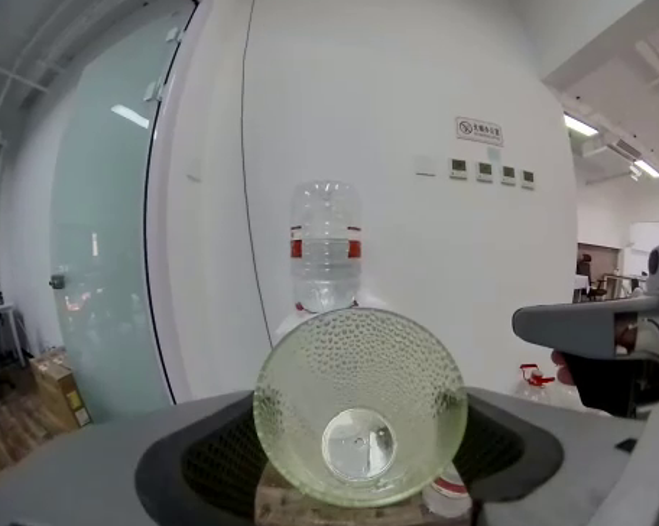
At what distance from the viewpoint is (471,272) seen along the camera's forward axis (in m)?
0.889

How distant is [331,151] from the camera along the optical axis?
0.923 m

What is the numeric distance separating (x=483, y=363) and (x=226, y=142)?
66.93 inches

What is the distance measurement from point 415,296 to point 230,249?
2.847 feet

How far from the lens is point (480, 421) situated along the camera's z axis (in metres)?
0.064

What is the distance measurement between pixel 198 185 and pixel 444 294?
124.8 cm

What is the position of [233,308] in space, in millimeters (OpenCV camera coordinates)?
(-455, 208, 985)

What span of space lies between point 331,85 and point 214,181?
28.07 inches

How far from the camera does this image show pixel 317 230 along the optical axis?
70.2 cm

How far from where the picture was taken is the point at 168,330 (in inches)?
30.03

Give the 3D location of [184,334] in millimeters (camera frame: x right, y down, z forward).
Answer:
(-631, 294, 837)

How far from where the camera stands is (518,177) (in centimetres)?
84.2

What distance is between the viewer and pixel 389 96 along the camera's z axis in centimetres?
88.8

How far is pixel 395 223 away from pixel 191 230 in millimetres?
905

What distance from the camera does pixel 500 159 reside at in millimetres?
849

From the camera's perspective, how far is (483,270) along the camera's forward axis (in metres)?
0.882

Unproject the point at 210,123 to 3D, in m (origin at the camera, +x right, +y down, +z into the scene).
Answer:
(-0.614, -0.706, 0.964)

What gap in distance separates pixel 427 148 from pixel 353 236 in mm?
593
